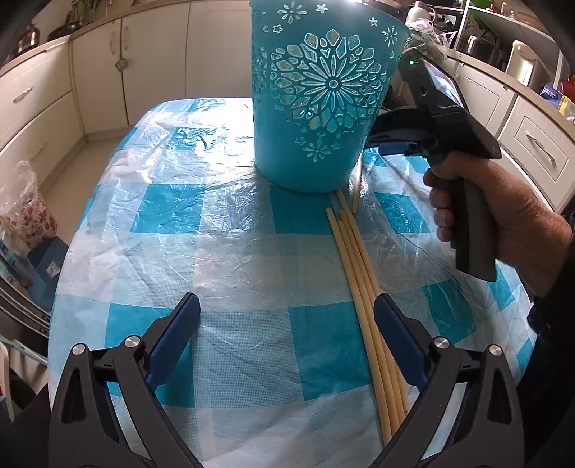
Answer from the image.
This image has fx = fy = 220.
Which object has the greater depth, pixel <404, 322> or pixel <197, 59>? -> Pixel <197, 59>.
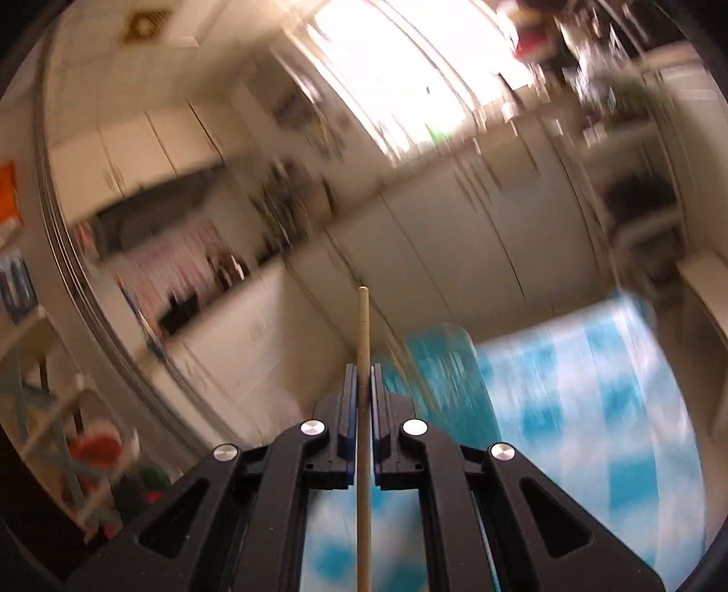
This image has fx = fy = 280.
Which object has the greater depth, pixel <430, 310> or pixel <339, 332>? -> Pixel <339, 332>.
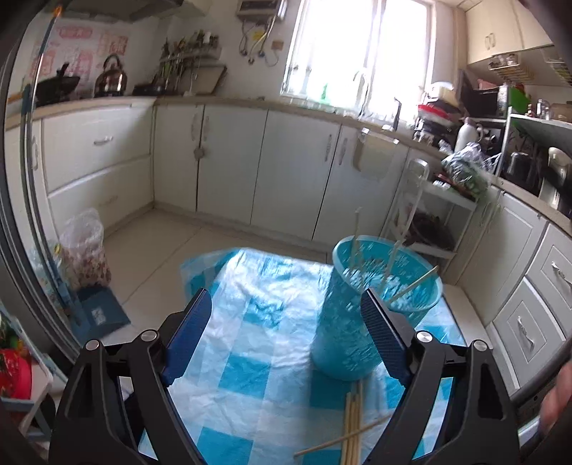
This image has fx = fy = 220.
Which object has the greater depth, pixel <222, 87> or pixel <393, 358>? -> Pixel <222, 87>.
